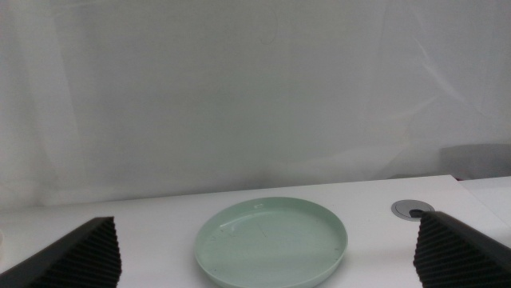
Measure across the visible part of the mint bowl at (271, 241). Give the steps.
Real span ≈ 18.5 cm
Edges: (195, 242), (347, 242)
Apparent span = 347 - 195 = 152 px
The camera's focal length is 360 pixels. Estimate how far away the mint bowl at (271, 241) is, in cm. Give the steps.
Depth = focal length * real span / apparent span = 360 * 18.5 / 152 = 43.8 cm
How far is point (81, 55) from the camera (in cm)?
53.4
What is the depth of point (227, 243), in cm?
45.9
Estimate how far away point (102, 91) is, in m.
0.554
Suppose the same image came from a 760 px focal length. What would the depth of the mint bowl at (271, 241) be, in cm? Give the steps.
Depth = focal length * real span / apparent span = 760 * 18.5 / 152 = 92.5 cm
